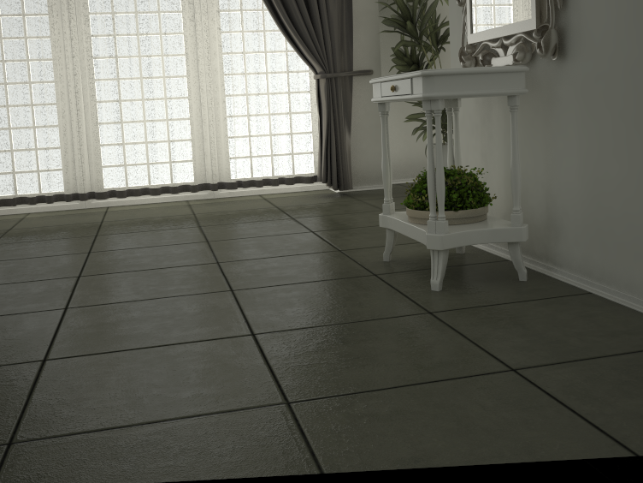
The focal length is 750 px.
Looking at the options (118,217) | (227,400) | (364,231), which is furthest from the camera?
(118,217)

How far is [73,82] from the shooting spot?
216 inches

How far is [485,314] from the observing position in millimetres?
2449

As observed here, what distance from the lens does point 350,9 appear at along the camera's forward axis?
573 centimetres

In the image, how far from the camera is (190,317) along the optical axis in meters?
2.63

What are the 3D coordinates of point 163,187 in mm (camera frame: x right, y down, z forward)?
(-1212, -412, 5810)

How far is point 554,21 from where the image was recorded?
2632 mm

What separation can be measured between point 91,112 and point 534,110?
144 inches

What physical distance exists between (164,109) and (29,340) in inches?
138

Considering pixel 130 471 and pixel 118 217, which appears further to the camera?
pixel 118 217

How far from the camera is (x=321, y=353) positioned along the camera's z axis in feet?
7.11

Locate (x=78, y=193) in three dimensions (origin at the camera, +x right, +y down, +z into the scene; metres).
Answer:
(-1.82, -0.36, 5.66)

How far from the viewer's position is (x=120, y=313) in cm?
272

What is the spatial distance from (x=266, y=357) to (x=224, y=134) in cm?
385

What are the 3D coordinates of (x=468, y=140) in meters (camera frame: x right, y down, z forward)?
(0.71, -0.48, 3.58)

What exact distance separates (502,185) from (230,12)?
3160mm

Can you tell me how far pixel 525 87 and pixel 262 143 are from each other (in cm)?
336

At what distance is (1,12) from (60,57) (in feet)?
1.63

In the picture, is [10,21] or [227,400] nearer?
[227,400]

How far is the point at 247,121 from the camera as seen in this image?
584 centimetres

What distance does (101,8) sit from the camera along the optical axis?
5505mm

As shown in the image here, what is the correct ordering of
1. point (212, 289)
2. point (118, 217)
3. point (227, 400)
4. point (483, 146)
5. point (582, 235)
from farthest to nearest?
point (118, 217) → point (483, 146) → point (212, 289) → point (582, 235) → point (227, 400)

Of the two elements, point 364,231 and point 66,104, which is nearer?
point 364,231
